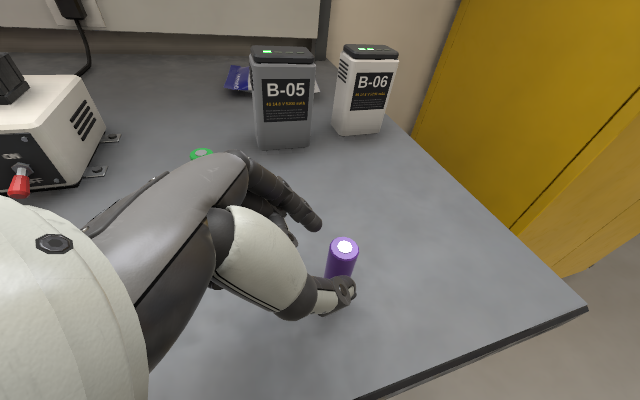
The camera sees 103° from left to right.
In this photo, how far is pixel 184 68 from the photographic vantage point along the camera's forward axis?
1.723 feet

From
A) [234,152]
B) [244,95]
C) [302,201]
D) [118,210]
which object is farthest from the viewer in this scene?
[244,95]

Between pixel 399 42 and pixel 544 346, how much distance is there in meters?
1.268

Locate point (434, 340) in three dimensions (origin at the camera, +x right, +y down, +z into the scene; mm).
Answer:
(82, 101, 186)

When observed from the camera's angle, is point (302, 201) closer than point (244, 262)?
No

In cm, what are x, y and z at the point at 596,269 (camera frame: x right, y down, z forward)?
(144.2, 36.3, 134.7)

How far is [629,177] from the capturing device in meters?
0.599

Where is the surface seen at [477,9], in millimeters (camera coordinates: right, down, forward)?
(395, -478, 648)

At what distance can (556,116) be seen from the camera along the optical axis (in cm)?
52.4

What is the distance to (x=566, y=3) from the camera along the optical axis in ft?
1.589

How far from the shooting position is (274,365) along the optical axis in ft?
0.541

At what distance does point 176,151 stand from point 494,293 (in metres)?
0.367

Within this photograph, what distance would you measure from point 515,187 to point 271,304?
729 millimetres

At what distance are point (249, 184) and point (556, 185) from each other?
67.5 centimetres

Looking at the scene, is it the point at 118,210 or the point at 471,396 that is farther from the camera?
the point at 471,396

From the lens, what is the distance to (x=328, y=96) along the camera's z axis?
1.616 feet

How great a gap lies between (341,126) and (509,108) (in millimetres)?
490

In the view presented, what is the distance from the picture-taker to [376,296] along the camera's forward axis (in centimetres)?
20.6

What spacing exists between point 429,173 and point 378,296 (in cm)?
19.8

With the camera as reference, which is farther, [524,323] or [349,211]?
[349,211]

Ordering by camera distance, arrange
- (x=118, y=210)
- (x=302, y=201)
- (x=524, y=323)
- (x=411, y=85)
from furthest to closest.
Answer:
(x=411, y=85) → (x=524, y=323) → (x=302, y=201) → (x=118, y=210)

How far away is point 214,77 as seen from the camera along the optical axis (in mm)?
506

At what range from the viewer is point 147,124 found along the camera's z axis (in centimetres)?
35.8
